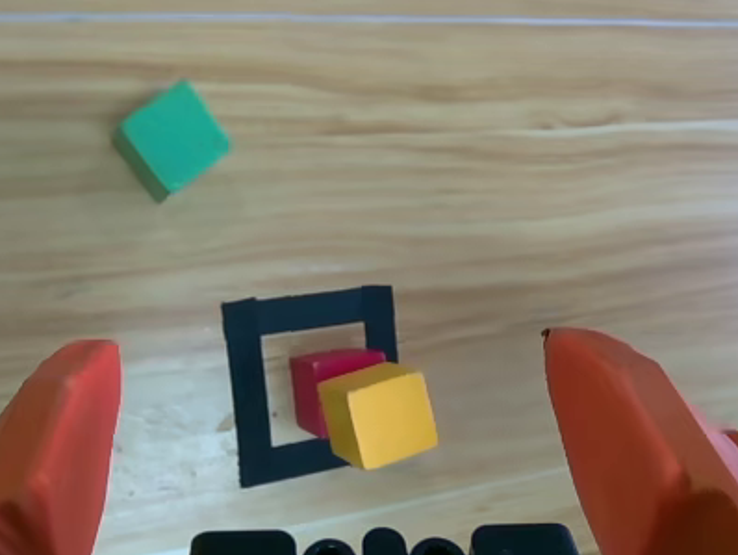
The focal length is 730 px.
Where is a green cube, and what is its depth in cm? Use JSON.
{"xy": [169, 140], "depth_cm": 34.7}
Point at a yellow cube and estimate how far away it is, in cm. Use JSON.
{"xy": [379, 416], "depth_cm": 34.1}
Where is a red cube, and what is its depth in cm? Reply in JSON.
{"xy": [314, 370], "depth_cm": 37.8}
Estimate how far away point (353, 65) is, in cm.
41.7
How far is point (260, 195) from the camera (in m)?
0.403
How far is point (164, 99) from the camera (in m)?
0.346
